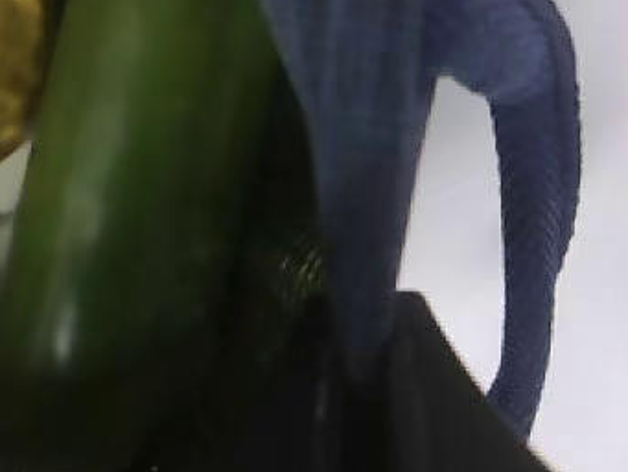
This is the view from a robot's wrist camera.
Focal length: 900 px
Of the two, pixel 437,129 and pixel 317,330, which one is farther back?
pixel 437,129
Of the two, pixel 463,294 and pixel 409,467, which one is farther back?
pixel 463,294
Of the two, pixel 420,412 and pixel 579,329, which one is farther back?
pixel 579,329
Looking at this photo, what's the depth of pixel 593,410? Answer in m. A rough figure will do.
0.30
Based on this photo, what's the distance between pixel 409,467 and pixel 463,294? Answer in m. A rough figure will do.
0.22
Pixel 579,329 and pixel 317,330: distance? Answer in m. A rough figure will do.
0.21
